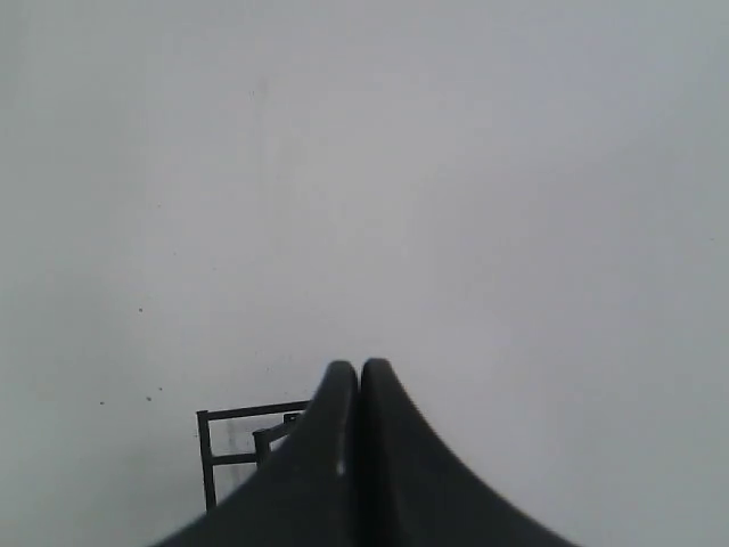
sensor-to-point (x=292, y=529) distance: 61mm
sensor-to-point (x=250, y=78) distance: 804mm
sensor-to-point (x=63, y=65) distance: 851mm
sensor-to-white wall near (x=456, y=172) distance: 732mm
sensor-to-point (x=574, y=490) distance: 656mm
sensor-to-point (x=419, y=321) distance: 728mm
